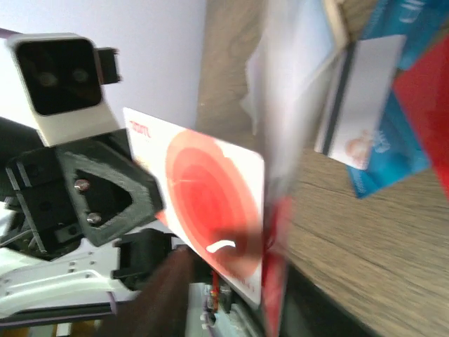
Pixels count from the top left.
The red card near 421,88 sits 14.3cm from the gripper's fingertips.
The gap from the gripper tips to the red-circle card near 209,178 is around 3.3cm.
